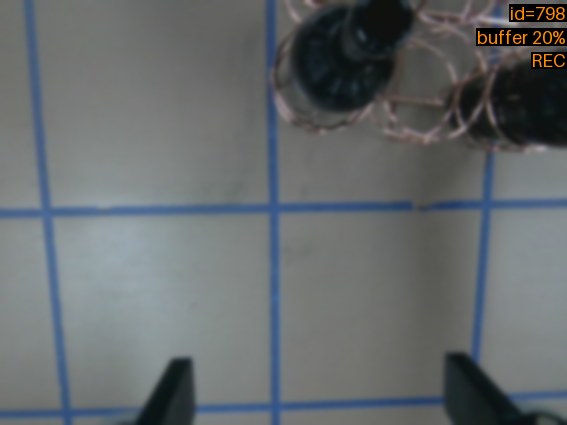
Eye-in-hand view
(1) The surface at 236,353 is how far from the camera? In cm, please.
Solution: approx. 47.2 centimetres
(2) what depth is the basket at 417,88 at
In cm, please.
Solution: approx. 43.3 centimetres
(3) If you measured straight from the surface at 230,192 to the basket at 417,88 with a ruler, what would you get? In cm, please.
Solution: approx. 22.7 centimetres
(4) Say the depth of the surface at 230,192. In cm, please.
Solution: approx. 44.3 centimetres
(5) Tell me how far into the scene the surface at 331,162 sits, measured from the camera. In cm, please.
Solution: approx. 44.2 centimetres
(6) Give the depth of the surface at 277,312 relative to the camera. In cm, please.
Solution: approx. 46.6 centimetres
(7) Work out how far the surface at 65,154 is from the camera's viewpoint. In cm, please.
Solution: approx. 42.9 centimetres
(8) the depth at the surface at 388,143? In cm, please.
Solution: approx. 44.1 centimetres
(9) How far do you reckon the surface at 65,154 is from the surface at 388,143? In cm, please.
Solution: approx. 34.3 centimetres
